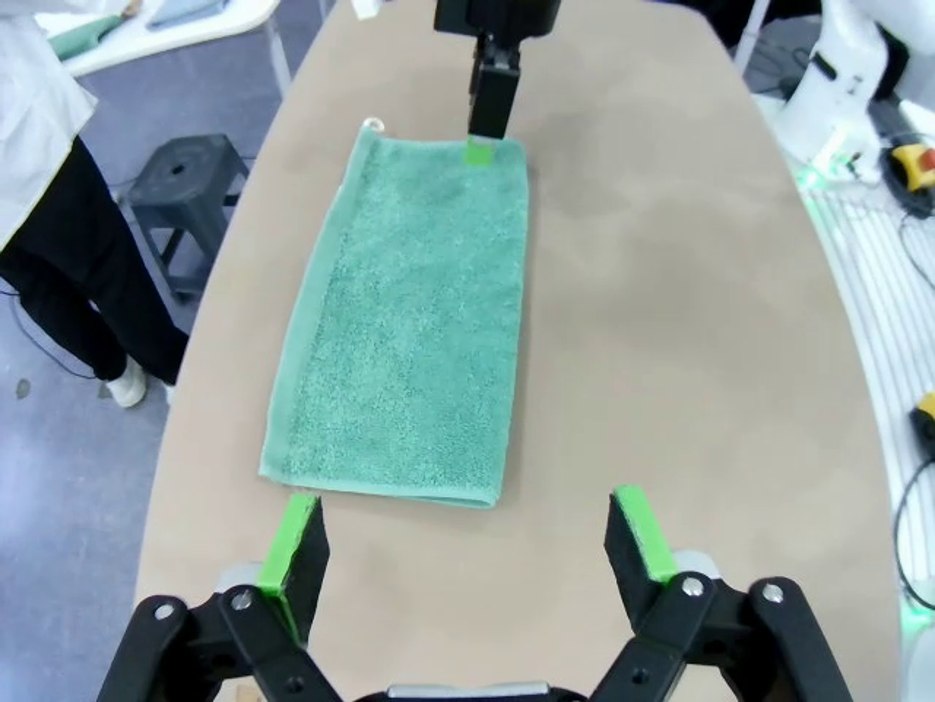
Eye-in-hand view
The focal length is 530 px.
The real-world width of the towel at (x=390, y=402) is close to 183 mm.
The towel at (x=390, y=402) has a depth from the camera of 381 mm.
